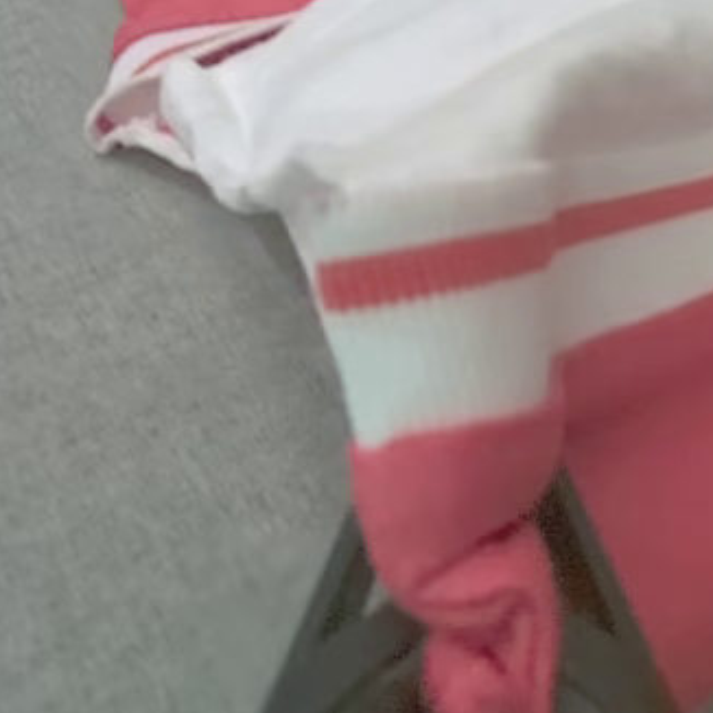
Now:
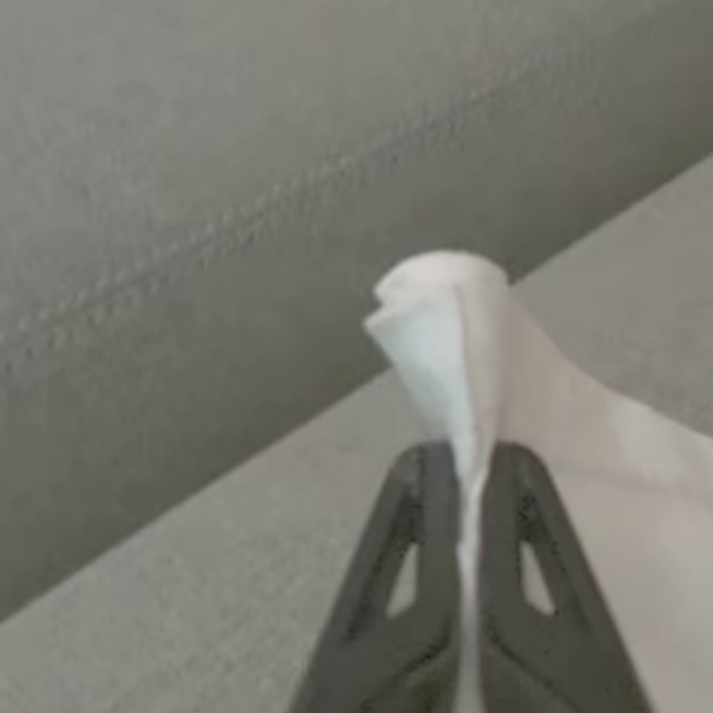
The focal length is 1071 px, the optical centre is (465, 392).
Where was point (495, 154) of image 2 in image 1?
out of view
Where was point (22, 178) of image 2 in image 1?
out of view
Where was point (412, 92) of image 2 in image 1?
out of view
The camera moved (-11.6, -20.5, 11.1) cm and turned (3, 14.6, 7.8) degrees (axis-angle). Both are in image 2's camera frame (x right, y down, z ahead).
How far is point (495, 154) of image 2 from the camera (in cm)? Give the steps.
Same point in image 1: out of view, so can't triangulate
Depth by eye ~ 38.7 cm
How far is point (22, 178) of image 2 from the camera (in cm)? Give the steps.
Same point in image 1: out of view, so can't triangulate
Depth by eye ~ 32.1 cm
